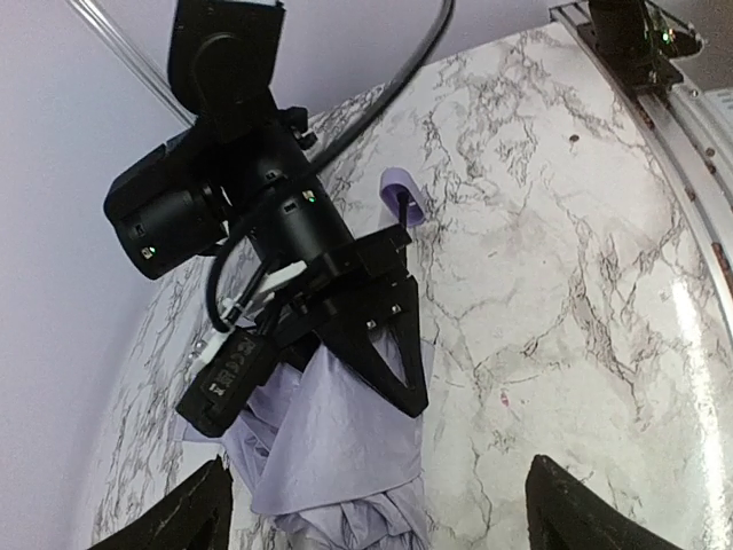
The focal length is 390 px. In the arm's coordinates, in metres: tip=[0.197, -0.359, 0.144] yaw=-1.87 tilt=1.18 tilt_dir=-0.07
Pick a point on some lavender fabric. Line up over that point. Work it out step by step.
Lavender fabric: pixel (324, 453)
Going straight down, the gripper lands at: (496, 509)
Gap right in the picture ≈ -0.064 m
Gap up in the picture ≈ 0.030 m
Picture right, in the arm's axes = (cos(yaw), sin(yaw)) = (cos(-1.87), sin(-1.87)) = (-0.295, -0.956)
Picture up, in the arm's axes = (-sin(yaw), cos(yaw)) = (0.956, -0.295)
Move = gap right × picture right + gap up × picture up = -0.064 × (-0.295, -0.956) + 0.030 × (0.956, -0.295) = (0.048, 0.052) m
New position = tip + move = (0.197, -0.359) + (0.048, 0.052) = (0.245, -0.307) m
Distance to move = √(0.048² + 0.052²) = 0.071 m
Lined up already (within 0.02 m)? 0.071 ≥ 0.02, so no
